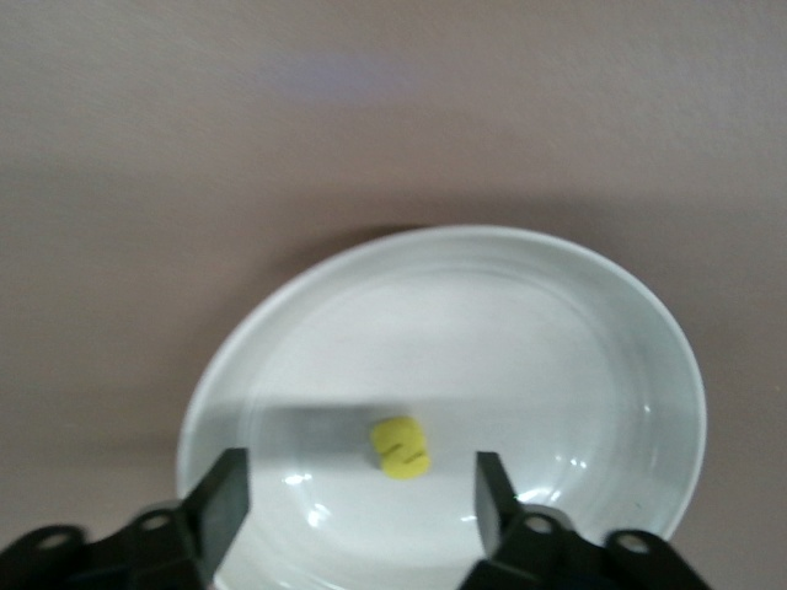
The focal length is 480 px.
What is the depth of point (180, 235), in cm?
16.4
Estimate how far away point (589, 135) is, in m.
0.167
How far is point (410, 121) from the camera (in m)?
0.160
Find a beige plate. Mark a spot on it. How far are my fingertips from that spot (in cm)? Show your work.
Where the fingertips would meet: pixel (365, 470), depth ~ 16.4 cm
Beige plate: pixel (615, 320), depth ~ 17.5 cm
Forward = object depth - fingertip depth = 17.5 - 16.4 = 1.1 cm
Right of the fingertips ~ 9.2 cm
Down from the fingertips ~ -5.1 cm
Distance = sqrt(forward**2 + right**2 + down**2) = sqrt(1.1**2 + 9.2**2 + (-5.1)**2) = 10.6 cm
